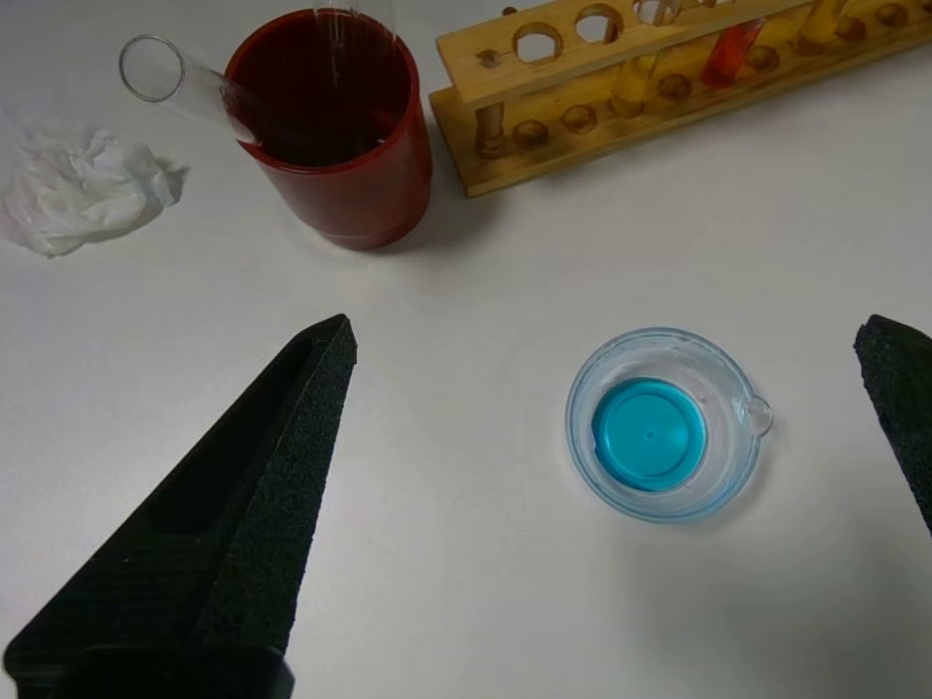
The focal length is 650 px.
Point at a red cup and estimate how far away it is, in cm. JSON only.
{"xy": [348, 177], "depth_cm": 26.9}
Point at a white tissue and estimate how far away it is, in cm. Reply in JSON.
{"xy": [89, 187], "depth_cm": 33.7}
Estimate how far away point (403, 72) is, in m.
0.287
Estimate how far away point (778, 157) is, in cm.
37.9
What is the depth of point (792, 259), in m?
0.362
